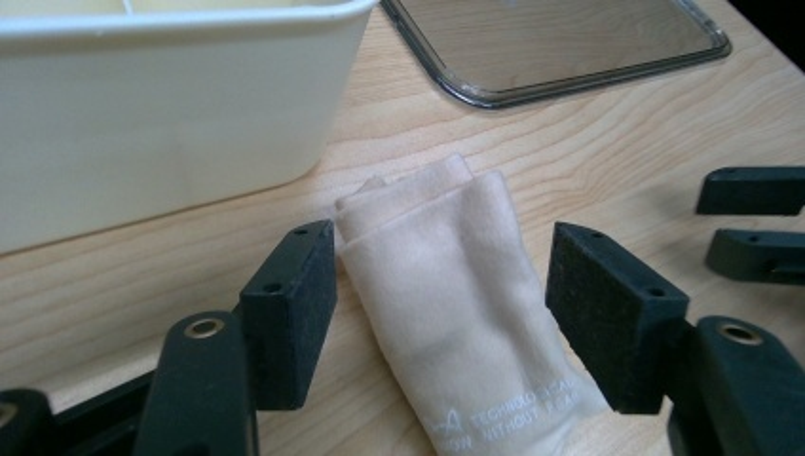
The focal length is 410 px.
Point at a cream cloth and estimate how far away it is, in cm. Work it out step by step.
Location: (443, 274)
Endpoints: (385, 352), (537, 283)
Size in pixels = √((537 − 385)² + (352 − 283)²) = 167 px
Actual size ≈ 5.1 cm
Distance from the camera = focal length × actual size / size in pixels = 410 × 5.1 / 167 = 12.5 cm
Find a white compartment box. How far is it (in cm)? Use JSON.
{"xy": [171, 97], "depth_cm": 9.1}
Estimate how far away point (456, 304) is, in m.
0.130
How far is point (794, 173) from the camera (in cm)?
17.7
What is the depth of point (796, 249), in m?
0.156
